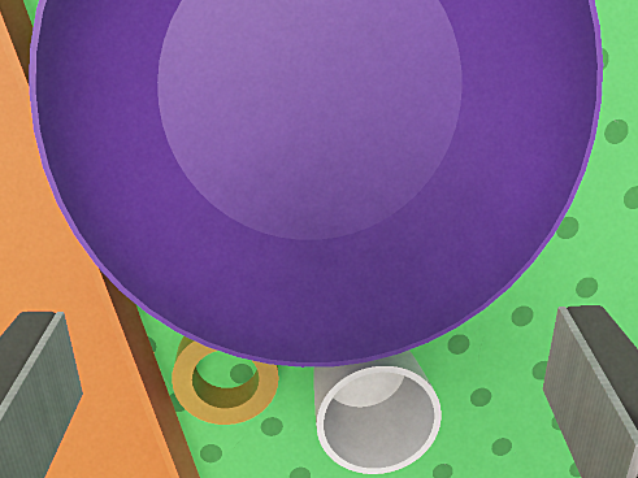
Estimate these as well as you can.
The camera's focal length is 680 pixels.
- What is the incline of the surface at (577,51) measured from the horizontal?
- 78 deg
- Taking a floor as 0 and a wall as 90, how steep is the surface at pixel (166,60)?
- 1 deg
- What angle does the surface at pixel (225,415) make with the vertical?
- 88 deg
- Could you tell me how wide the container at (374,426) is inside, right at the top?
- 2 in
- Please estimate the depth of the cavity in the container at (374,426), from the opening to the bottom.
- 2 in
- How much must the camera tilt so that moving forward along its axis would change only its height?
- 19 deg
